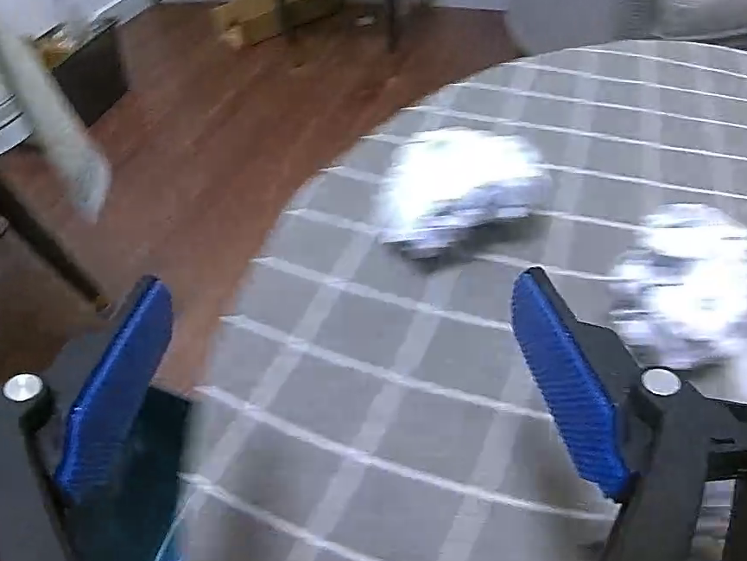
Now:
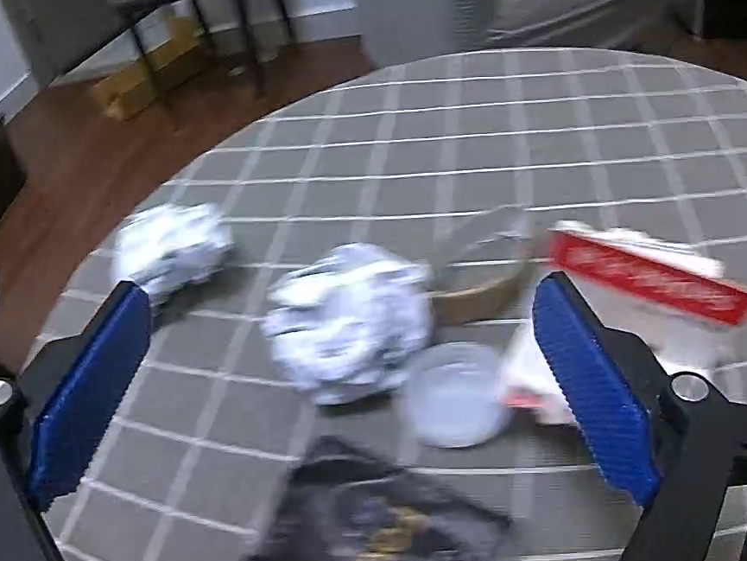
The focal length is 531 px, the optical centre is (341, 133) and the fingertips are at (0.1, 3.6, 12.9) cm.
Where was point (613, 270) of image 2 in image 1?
out of view
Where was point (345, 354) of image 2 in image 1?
[718, 314]
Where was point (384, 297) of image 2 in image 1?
[744, 260]
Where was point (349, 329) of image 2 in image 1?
[726, 287]
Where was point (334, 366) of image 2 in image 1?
[710, 325]
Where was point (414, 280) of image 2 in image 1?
out of view
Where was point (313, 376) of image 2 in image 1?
[680, 334]
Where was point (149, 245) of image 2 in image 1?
[450, 172]
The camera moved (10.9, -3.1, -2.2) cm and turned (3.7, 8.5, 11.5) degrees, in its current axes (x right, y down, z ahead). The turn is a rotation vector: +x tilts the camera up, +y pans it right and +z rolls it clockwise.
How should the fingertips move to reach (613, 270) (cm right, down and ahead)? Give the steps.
Match in image 1: out of view, so can't triangulate
Depth ≈ 14.9 cm
Right of the camera ≈ 8.7 cm
Down from the camera ≈ 4.4 cm
From the fingertips = (right, down, depth) − fingertips = (8.7, 4.4, 14.9) − (0.1, 3.6, 12.9) = (8.6, 0.8, 2.0) cm
Is that point where the fingertips would close? no
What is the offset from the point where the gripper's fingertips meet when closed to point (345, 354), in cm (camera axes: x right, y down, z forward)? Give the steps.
Match in image 1: (718, 314)
Lens distortion: too large to triangulate
Depth ≈ 16.6 cm
Right of the camera ≈ 0.2 cm
Down from the camera ≈ 7.4 cm
From the fingertips = (right, down, depth) − fingertips = (0.2, 7.4, 16.6) − (0.1, 3.6, 12.9) = (0.1, 3.8, 3.7) cm
Is that point where the fingertips would close? no
